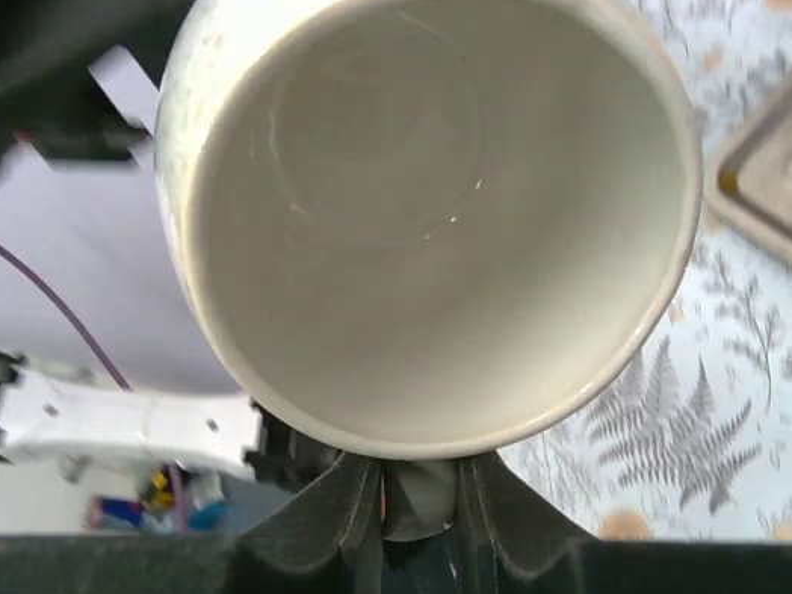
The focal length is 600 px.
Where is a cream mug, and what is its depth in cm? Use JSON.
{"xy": [426, 186], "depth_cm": 13.8}
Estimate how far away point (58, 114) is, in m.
0.165
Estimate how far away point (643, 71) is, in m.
0.086
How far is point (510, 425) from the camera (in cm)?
10.4
